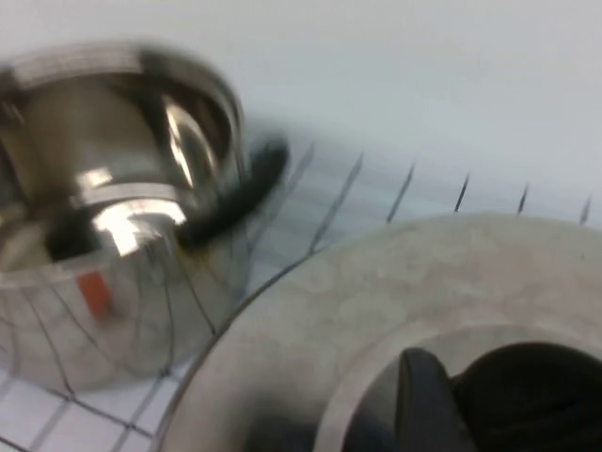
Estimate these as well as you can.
Give the depth of the spot at pixel 439,136 relative to the camera.
A: 1.10 m
B: 0.51 m

B

Identify the one closer to the camera: the spot at pixel 444,380 or the spot at pixel 221,266.
A: the spot at pixel 444,380
B: the spot at pixel 221,266

A

Please tell me the depth of the spot at pixel 174,381 as seen from the camera.
A: 0.79 m
B: 0.40 m

B

What's the as-the-crow-flies distance from the spot at pixel 444,380 to the spot at pixel 108,238?
A: 0.40 m
B: 0.24 m

A

Distance between the spot at pixel 151,162 and the spot at pixel 439,136 please
A: 1.20 m
B: 0.25 m
C: 0.55 m

B

